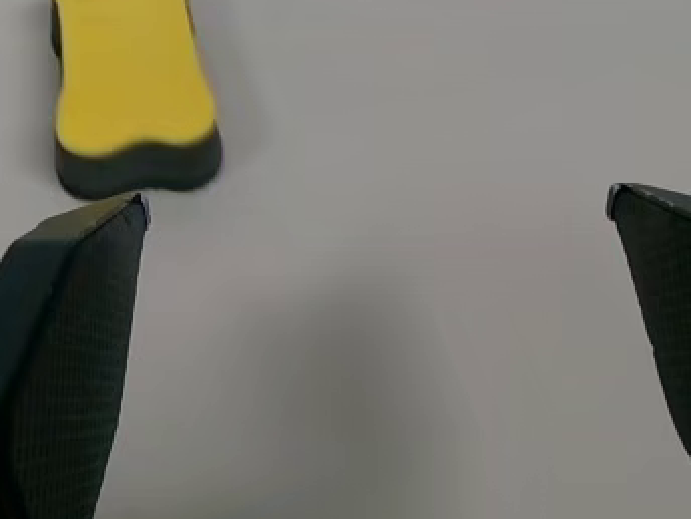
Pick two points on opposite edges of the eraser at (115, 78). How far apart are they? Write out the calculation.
Actual size: about 3.2 cm
Edges: (61, 82), (205, 73)
Size in pixels = sqrt((205 - 61)^2 + (82 - 73)^2) = 144 px
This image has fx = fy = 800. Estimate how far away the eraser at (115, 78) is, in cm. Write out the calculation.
Distance = focal length * actual size / size in pixels = 800 * 3.2 / 144 = 17.8 cm
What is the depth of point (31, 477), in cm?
6.3
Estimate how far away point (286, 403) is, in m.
0.14
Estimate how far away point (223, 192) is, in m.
0.18
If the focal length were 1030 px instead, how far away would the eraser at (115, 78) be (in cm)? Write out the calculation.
Distance = focal length * actual size / size in pixels = 1030 * 3.2 / 144 = 22.9 cm
